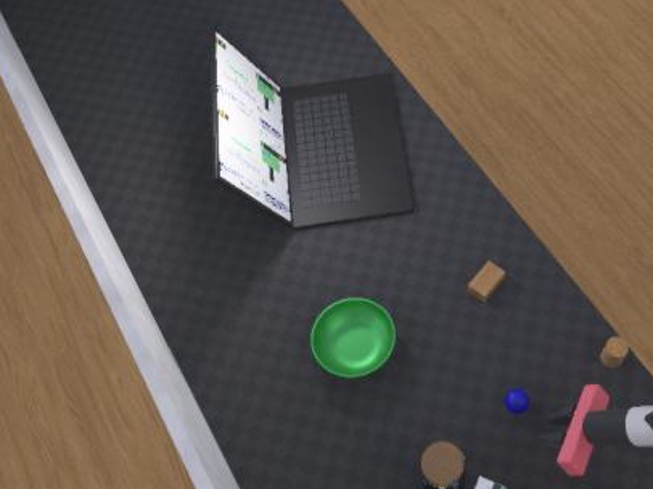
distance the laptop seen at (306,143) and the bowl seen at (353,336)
0.4 m.
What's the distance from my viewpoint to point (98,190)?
1.5 m.
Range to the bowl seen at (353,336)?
1.3 m.
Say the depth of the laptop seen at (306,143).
1.5 m.
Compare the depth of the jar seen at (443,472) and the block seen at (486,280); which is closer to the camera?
The jar.
